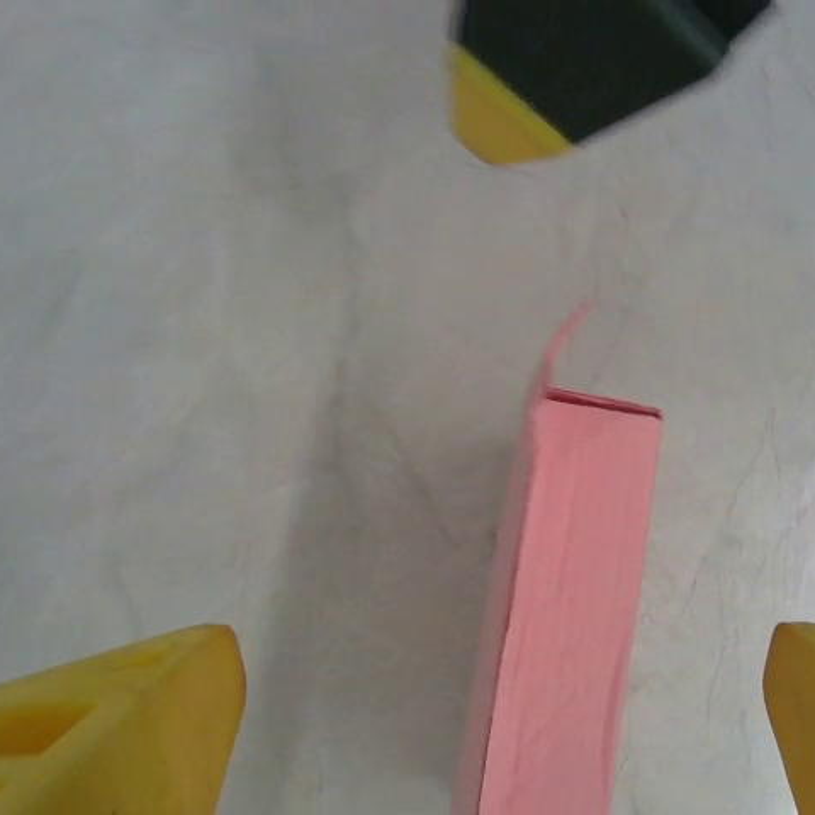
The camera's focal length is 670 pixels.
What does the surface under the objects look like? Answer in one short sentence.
It is a pale grey surface with faint darker streaks and fine lines.
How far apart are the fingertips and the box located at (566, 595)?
98 mm
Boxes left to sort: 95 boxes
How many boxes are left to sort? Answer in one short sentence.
There are 95 boxes left to sort.
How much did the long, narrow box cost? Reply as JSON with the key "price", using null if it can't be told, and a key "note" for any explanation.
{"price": null, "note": "The photo can't show what the box cost."}
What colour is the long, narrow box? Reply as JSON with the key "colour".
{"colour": "pink"}
